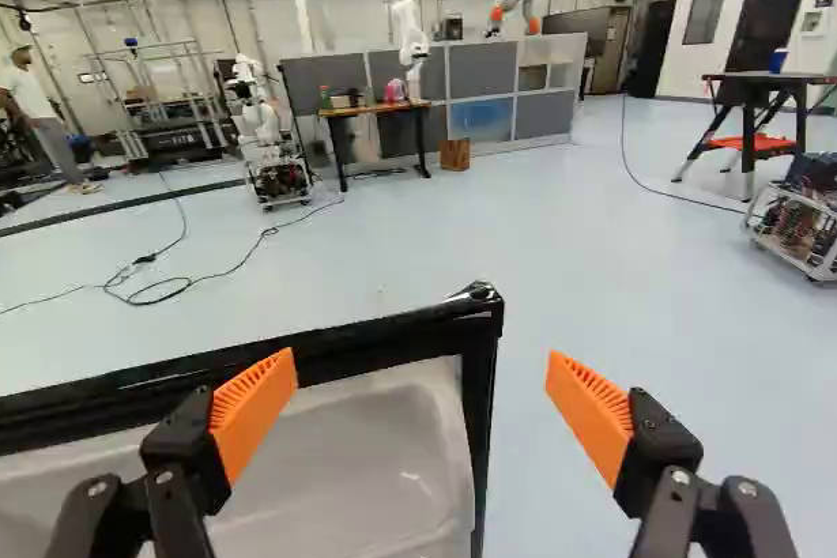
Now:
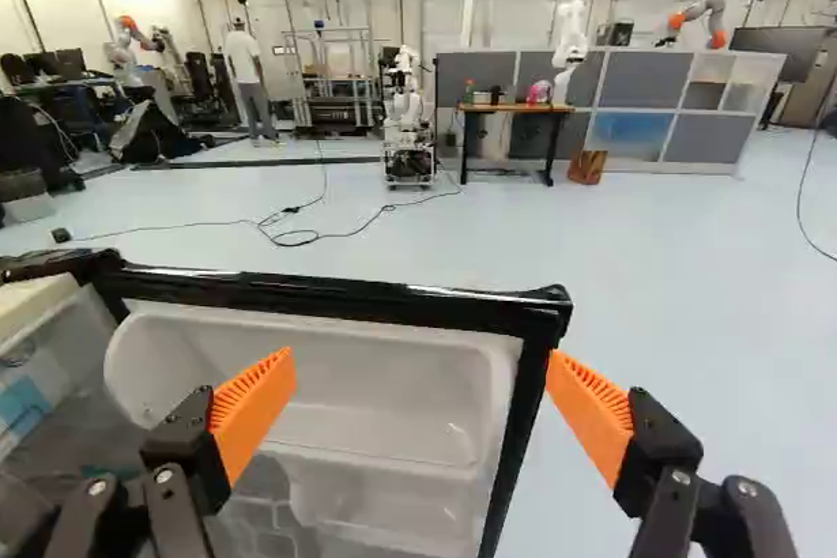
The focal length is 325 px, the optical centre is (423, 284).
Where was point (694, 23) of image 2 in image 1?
[512, 13]
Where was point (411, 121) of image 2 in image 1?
[270, 135]
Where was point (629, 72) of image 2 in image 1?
[469, 64]
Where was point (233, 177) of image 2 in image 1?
[57, 237]
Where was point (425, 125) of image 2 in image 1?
[287, 137]
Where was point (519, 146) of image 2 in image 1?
[389, 145]
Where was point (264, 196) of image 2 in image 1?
[106, 250]
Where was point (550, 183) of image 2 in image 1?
[427, 175]
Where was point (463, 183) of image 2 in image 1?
[344, 190]
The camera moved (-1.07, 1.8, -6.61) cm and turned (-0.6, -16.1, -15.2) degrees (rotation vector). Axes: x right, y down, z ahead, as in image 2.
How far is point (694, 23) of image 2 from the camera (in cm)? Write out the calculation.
Match in image 1: (512, 13)
Lens distortion: too large to triangulate
Depth ≈ 321.4 cm
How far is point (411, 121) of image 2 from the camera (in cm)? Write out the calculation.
Match in image 1: (270, 135)
Lens distortion: small
Corrected for the turn = (270, 135) rotated by (0.6, 16.1, 15.2) degrees = (410, 120)
Parallax in x = 410 - 411 = -1 px, too small to triangulate
Depth ≈ 287.1 cm
